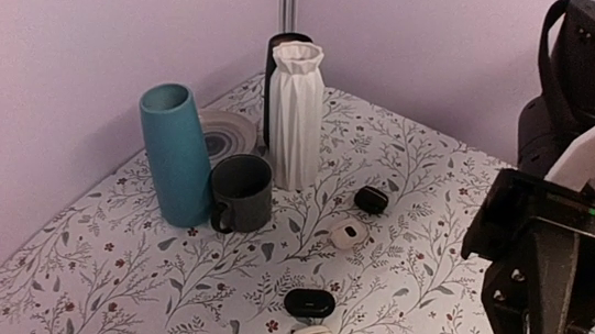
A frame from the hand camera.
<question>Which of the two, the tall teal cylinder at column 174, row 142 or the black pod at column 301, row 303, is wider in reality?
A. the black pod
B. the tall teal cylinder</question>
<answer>B. the tall teal cylinder</answer>
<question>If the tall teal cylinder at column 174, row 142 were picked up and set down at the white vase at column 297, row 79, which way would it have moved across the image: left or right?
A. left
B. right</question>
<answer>B. right</answer>
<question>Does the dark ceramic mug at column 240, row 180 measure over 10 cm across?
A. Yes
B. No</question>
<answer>B. No</answer>
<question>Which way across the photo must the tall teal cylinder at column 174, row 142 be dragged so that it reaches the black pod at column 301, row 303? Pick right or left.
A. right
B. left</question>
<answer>A. right</answer>
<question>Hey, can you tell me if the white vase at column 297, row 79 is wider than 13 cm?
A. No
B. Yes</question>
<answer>A. No</answer>
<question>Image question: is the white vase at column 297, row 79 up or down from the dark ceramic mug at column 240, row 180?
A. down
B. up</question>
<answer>B. up</answer>
